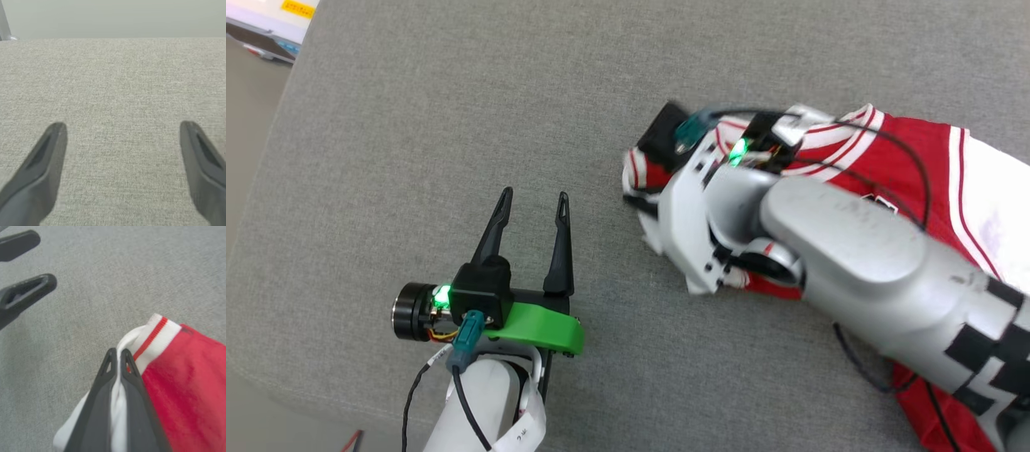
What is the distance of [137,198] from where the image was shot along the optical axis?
17.5cm

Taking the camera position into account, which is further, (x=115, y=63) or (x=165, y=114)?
(x=115, y=63)

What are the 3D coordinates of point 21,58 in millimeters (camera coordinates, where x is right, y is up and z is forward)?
(-107, 64, 333)

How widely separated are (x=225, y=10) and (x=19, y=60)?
1.341ft

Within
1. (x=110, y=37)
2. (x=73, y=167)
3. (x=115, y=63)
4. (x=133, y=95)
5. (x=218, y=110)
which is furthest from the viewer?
(x=110, y=37)

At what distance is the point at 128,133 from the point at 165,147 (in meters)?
0.030

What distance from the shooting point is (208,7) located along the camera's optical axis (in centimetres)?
54.2

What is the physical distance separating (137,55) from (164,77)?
0.057 meters

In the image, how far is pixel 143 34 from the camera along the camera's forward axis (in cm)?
60.0

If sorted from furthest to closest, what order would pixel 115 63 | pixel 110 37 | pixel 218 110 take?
pixel 110 37, pixel 115 63, pixel 218 110

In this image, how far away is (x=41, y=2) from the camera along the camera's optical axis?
59.3 cm

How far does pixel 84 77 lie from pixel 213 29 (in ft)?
1.271

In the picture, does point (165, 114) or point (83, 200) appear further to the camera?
point (165, 114)

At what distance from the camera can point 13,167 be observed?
202 mm

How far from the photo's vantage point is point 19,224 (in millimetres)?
67

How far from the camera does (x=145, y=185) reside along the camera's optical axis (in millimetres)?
181

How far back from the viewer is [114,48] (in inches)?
13.27

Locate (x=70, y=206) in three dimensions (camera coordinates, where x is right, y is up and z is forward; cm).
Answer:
(-2.6, -5.7, 17.5)

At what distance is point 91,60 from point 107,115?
10.3cm

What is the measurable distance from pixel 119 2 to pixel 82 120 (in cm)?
40.4

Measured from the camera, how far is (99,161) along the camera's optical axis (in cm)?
19.9

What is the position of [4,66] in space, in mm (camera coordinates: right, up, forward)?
(-122, 53, 321)

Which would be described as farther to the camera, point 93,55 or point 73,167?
point 93,55
